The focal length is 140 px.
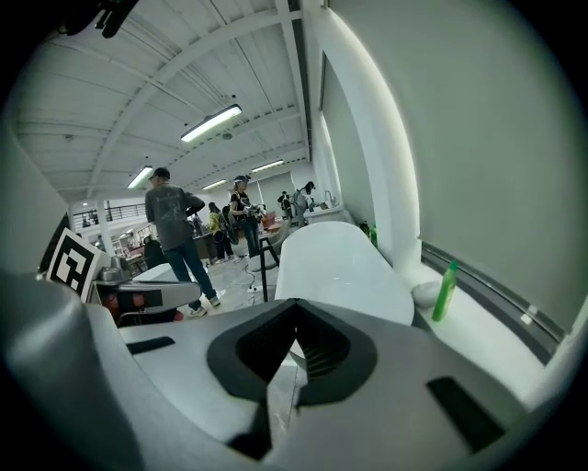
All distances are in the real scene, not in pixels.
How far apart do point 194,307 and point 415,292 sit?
1940 mm

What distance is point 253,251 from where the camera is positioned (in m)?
2.183

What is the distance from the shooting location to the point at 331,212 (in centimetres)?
162.8

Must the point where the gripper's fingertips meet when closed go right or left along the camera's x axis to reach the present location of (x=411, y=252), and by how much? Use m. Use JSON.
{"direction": "right", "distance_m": 0.661}

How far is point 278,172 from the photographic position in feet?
14.031

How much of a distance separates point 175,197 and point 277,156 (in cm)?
373.0

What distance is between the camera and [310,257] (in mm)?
1256

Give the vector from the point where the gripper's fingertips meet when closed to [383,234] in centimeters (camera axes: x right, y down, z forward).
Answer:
(53.0, -4.6, 63.6)

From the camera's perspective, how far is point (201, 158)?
3.038 metres

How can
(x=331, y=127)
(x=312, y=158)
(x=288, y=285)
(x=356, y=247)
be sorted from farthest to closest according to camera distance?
(x=312, y=158) → (x=331, y=127) → (x=356, y=247) → (x=288, y=285)

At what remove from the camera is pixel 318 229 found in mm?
1361

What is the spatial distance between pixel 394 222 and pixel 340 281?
735 millimetres

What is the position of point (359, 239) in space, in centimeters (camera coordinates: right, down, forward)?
(50.3, 5.3, 102.9)

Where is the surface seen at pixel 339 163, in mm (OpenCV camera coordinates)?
(653, -1033, 1881)

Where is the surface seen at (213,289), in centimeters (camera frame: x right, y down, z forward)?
(-99.2, 68.4, 147.2)

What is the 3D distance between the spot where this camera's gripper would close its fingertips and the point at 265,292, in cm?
129.5

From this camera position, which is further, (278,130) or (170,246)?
(278,130)

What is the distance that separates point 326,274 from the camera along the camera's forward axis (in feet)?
4.003

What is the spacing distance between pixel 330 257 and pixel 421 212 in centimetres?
80.4

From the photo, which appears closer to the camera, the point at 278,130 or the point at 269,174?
the point at 278,130

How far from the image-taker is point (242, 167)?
163.21 inches

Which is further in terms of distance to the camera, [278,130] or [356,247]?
[278,130]

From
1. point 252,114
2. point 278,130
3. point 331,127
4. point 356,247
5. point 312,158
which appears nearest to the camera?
point 356,247

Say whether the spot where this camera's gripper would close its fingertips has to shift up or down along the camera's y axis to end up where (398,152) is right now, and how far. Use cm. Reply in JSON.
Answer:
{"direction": "up", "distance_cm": 45.4}

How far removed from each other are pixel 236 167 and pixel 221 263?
3.091 m

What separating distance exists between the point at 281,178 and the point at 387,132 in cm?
413.4

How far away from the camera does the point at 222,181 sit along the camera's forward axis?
415.8 centimetres
